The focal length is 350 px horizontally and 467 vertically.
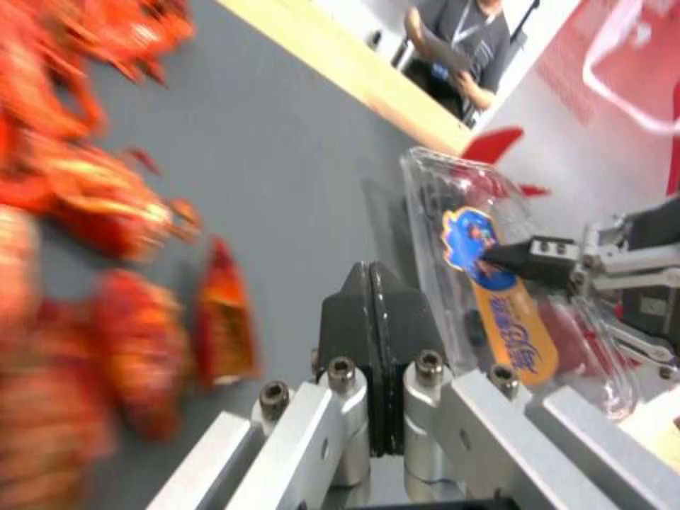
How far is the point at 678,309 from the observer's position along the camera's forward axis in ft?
0.661

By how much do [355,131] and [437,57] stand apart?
1.748 m

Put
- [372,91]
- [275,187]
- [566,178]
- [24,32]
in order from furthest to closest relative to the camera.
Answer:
[372,91] > [566,178] > [275,187] > [24,32]

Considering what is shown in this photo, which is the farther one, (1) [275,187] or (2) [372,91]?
(2) [372,91]

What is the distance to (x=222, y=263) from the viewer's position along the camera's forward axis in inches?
5.65

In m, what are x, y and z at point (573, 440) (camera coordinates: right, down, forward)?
(0.046, 0.027, 0.068)

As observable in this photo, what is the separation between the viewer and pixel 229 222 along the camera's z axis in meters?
0.179

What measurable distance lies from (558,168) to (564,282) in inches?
6.08

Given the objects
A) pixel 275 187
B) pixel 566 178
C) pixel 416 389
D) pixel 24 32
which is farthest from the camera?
pixel 566 178

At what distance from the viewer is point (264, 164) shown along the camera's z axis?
8.81 inches

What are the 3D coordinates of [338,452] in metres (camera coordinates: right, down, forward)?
(0.000, 0.035, 0.083)

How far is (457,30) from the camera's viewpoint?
188.8cm

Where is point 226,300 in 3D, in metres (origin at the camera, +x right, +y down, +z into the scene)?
(-0.043, 0.012, 0.130)

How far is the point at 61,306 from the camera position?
0.109 metres

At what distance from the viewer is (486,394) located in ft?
0.242

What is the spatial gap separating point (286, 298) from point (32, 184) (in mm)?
103

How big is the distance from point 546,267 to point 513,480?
0.209 meters

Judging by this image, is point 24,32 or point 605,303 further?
point 605,303

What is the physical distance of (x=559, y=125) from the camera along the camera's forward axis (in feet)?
1.157

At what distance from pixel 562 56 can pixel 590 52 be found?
0.028 m

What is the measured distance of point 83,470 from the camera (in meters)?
0.096

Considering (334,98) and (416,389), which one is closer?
(416,389)

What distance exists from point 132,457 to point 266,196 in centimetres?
12.9
